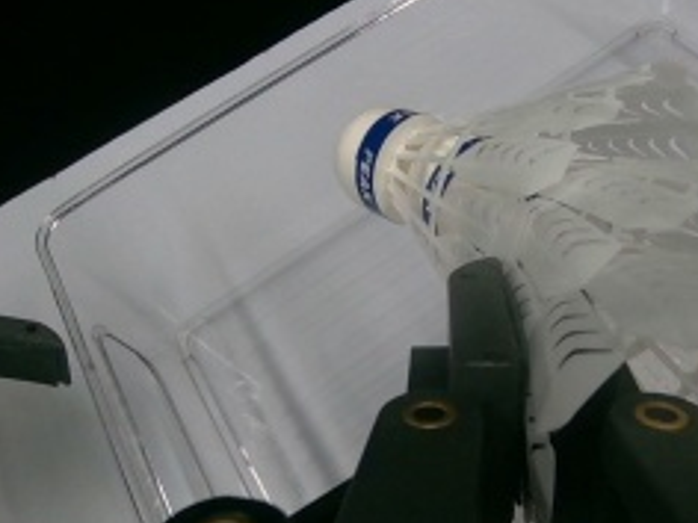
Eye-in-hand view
Question: Depth check: which is nearer the camera, point (285,350) or point (436,19)?
Answer: Point (285,350) sits closer.

Question: Depth check: which is nearer the camera, point (16,429) or point (628,450)?
Answer: Point (628,450) sits closer.

Question: Depth check: which is nearer the camera, point (39,137) or point (320,184)?
Answer: Point (320,184) sits closer.

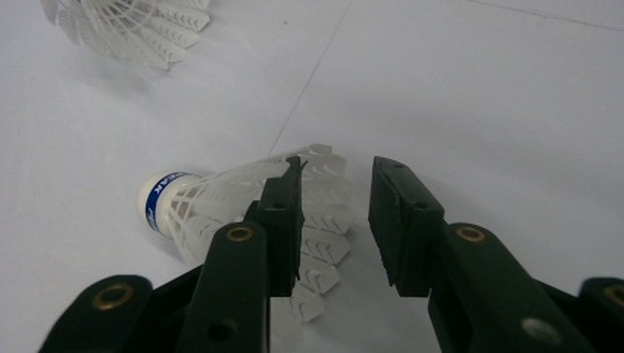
Question: Depth check: which is nearer the camera, point (117,63) or point (169,197)?
Answer: Point (169,197) sits closer.

Question: Depth check: which is nearer the camera, point (473,149) or point (49,44)?
Answer: Point (473,149) sits closer.

